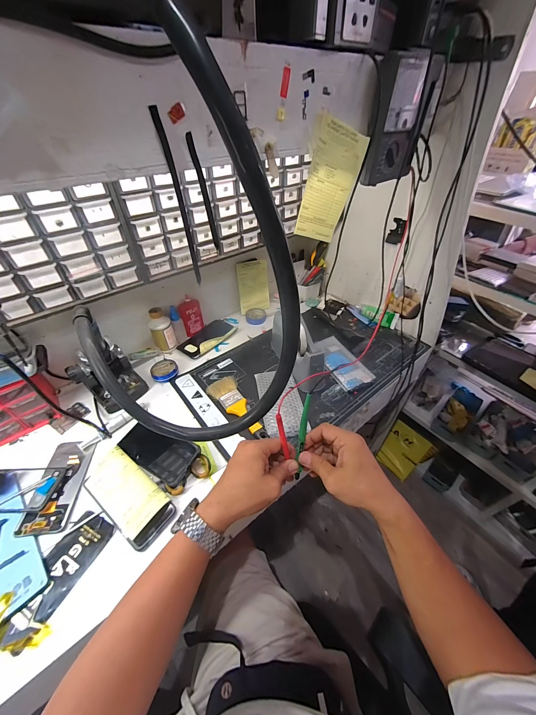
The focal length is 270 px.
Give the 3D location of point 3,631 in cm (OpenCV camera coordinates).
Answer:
(-34.4, 35.6, 34.9)

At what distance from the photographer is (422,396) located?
3.796 feet

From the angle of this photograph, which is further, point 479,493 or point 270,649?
point 479,493

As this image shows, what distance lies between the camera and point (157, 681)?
0.914 feet

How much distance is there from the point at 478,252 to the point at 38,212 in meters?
1.159

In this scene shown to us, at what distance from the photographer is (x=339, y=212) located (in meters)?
0.455

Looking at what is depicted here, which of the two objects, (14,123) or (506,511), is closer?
(14,123)

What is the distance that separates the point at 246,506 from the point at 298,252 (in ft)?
2.554

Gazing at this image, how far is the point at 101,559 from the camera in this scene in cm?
40.4

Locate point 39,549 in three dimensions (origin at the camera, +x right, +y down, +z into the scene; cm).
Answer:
(-34.6, 29.0, 40.5)

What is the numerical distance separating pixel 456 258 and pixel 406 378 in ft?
0.958

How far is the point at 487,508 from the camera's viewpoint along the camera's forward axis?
108.4cm

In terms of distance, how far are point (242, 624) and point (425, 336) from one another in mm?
734

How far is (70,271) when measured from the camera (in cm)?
43.0

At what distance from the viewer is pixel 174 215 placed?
0.488 m

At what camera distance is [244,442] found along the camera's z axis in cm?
38.1

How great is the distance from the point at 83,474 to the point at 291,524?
886 mm

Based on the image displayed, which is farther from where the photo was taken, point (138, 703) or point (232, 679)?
point (232, 679)

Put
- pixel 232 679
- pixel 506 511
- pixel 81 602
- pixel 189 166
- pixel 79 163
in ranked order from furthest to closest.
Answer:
1. pixel 506 511
2. pixel 232 679
3. pixel 81 602
4. pixel 189 166
5. pixel 79 163

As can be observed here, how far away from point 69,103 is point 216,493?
0.411m

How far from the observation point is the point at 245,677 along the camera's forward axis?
16.03 inches

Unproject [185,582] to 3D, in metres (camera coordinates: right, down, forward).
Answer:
(-0.092, 0.251, 0.300)

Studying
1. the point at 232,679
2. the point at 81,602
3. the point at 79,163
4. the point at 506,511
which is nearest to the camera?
the point at 79,163
